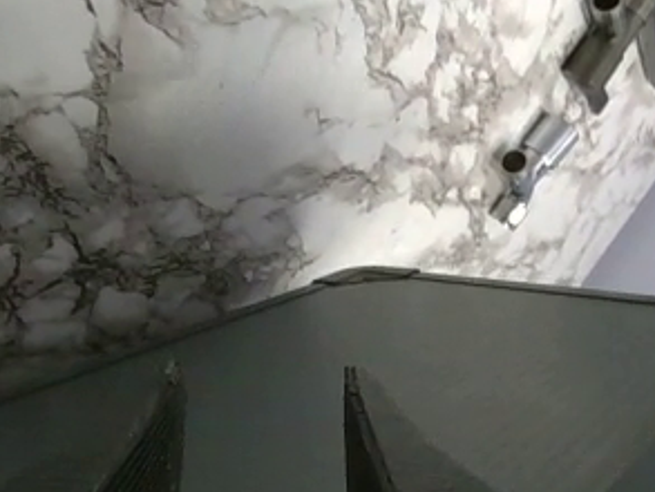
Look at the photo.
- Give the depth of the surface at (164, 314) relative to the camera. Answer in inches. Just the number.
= 16.1
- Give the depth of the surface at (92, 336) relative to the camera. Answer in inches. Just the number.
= 14.8
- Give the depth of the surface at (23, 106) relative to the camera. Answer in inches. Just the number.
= 11.1
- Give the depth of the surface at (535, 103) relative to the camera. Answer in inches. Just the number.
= 23.8
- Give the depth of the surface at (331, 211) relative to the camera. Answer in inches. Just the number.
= 18.7
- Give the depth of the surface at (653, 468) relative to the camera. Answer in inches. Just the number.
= 8.3
